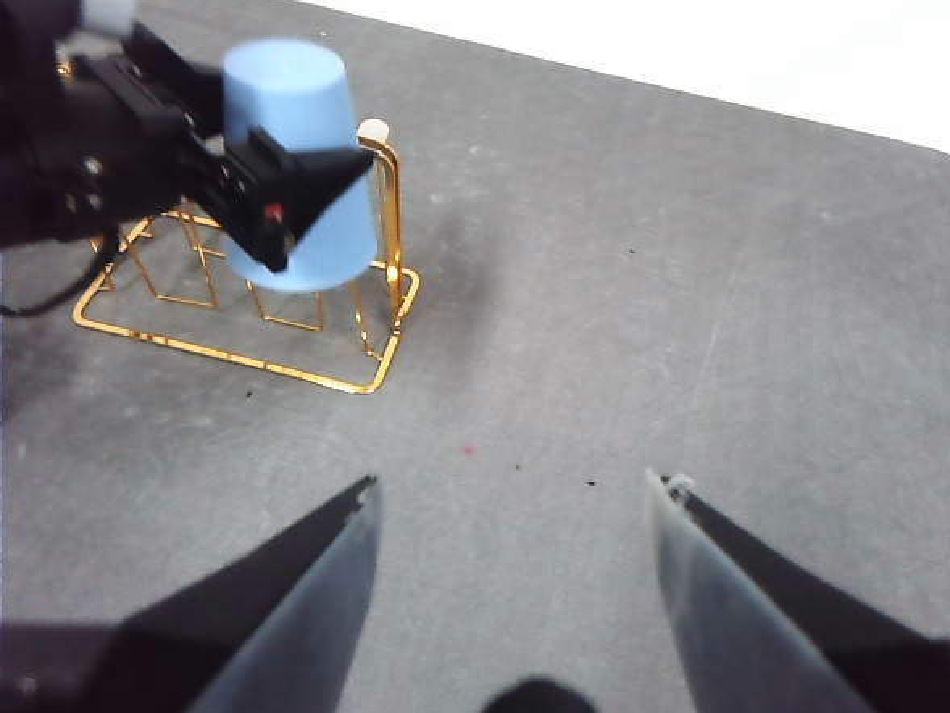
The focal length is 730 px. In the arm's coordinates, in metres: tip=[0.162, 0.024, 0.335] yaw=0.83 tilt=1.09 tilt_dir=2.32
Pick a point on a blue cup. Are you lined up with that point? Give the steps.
Blue cup: at (284, 86)
Spot straight below the gripper: below the image
Error right in the image: about -0.101 m
Error up in the image: about 0.242 m
Image right, in the arm's axes = (cos(yaw), sin(yaw)) = (cos(0.83), sin(0.83)) = (0.675, 0.738)
Image up, in the arm's axes = (-sin(yaw), cos(yaw)) = (-0.738, 0.675)
Move = error right * image right + error up * image up = -0.101 * (0.675, 0.738) + 0.242 * (-0.738, 0.675) = (-0.247, 0.089) m
Target = tip + move = (0.162, 0.024) + (-0.247, 0.089) = (-0.085, 0.113) m
Length of the move = sqrt((-0.247)^2 + 0.089^2) = 0.263 m
Lined up (within 0.02 m)? 0.263 >= 0.02, so no
